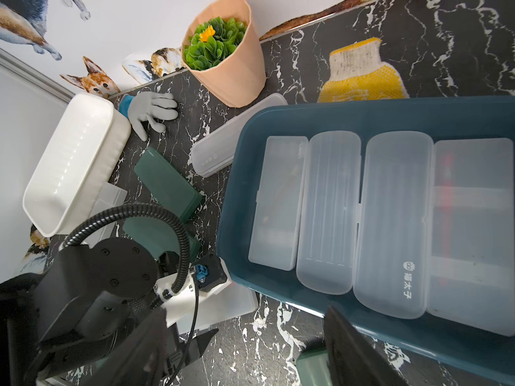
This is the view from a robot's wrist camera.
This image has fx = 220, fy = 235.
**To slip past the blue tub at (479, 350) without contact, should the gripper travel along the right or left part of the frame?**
Left

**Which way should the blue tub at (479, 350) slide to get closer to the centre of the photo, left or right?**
Left

